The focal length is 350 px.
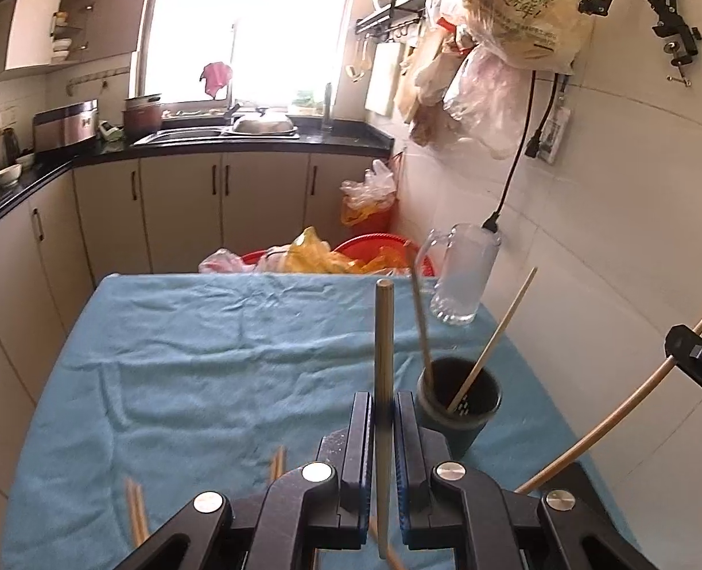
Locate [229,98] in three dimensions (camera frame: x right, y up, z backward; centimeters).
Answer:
(-65.7, 98.8, -160.2)

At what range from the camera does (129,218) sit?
4.392 ft

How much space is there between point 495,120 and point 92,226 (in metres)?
1.643

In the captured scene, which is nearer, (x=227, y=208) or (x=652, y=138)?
(x=652, y=138)

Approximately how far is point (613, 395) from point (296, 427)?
48.1 cm

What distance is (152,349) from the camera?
1.385ft

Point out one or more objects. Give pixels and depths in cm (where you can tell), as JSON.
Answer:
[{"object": "counter", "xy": [168, 342], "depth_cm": 43.8}, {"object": "dark cup", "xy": [464, 410]}]

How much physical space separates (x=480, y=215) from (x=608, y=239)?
0.391 meters

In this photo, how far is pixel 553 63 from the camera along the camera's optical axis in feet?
1.483

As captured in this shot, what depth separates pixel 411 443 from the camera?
0.087 meters

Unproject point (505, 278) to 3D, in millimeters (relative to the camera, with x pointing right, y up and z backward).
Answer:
(340, 18, -729)

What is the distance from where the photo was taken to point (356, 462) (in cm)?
8.2

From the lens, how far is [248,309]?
1.731 feet

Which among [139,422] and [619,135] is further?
[619,135]

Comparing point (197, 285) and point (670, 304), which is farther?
point (197, 285)

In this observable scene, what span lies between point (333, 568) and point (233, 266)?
814 millimetres

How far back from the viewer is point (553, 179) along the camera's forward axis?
0.572m

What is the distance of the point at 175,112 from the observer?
1.660 metres
